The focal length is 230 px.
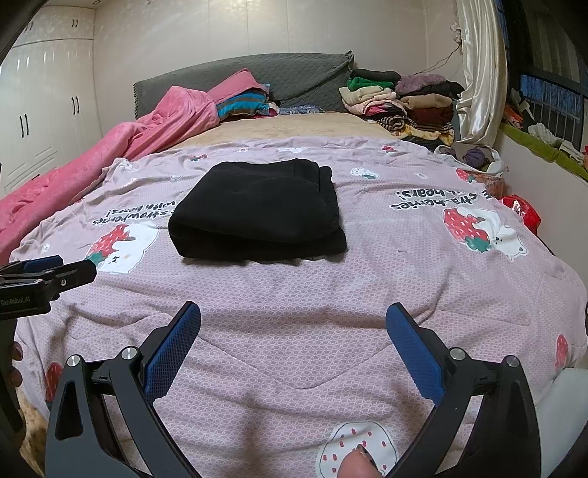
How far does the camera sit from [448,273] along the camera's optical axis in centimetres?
20.4

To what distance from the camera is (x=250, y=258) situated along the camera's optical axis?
247 mm

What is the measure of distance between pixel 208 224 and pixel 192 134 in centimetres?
119.0

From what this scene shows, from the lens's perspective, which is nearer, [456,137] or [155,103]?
[456,137]

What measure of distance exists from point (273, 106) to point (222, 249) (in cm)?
175.5

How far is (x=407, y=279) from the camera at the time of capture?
201mm

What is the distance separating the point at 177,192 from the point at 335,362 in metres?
0.425

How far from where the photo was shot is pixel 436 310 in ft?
0.579

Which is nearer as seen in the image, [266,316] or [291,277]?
[266,316]

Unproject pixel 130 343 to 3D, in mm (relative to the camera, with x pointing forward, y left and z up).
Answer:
(155, 151, -96)

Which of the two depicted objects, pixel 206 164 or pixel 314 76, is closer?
pixel 206 164

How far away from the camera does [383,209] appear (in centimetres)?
33.5

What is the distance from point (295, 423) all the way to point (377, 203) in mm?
327

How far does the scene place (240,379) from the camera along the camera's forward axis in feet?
0.470

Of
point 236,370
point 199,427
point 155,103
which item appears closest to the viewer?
point 199,427

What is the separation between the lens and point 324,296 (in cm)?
20.2

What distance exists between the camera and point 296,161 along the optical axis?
37.7 cm

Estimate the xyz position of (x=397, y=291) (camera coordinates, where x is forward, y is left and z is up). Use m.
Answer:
(0.191, -0.095, -0.047)

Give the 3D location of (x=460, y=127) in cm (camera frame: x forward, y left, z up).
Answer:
(131.1, -132.7, 89.8)

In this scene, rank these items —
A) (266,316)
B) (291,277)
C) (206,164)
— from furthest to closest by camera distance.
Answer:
(206,164)
(291,277)
(266,316)

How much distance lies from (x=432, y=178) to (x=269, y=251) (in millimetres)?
445

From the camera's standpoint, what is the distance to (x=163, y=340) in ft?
0.234

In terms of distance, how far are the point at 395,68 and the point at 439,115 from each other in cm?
86.9
